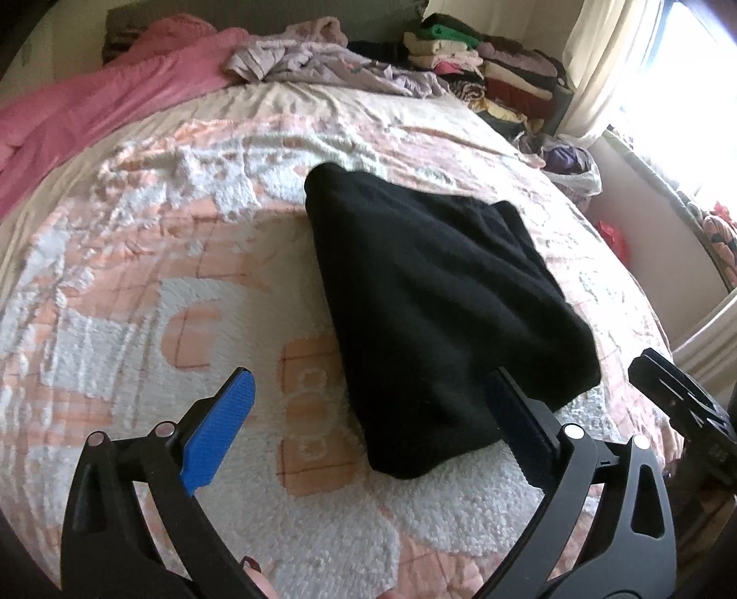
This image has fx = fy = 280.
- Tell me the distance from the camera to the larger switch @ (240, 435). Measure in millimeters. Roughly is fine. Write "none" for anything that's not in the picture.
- none
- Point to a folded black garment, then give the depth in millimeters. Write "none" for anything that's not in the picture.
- (429, 304), 159mm
